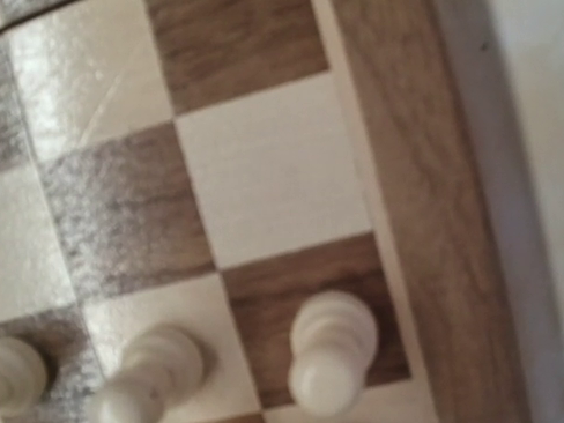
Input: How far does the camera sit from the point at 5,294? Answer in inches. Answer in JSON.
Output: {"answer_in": 4.7}
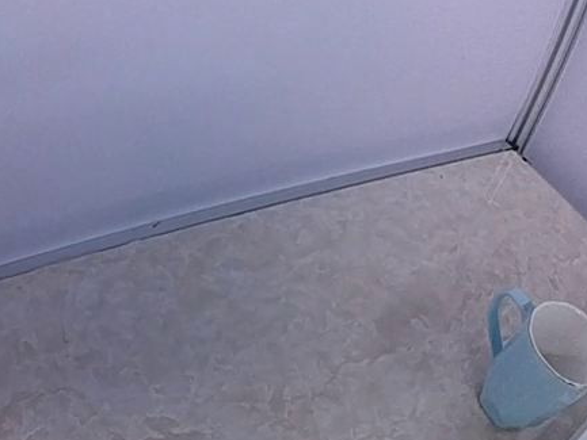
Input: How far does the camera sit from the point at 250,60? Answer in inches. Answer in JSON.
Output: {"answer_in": 17.6}
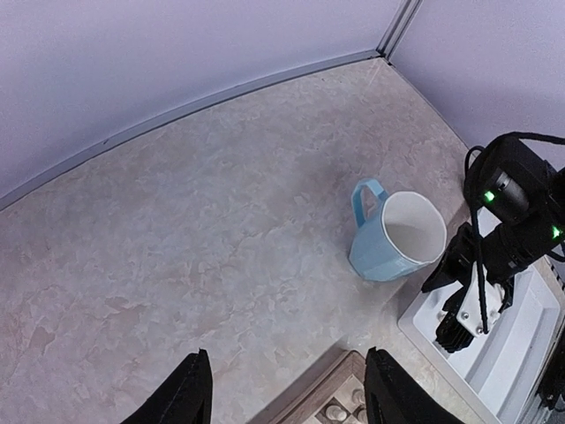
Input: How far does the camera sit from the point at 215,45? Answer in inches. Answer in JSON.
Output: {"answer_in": 15.9}
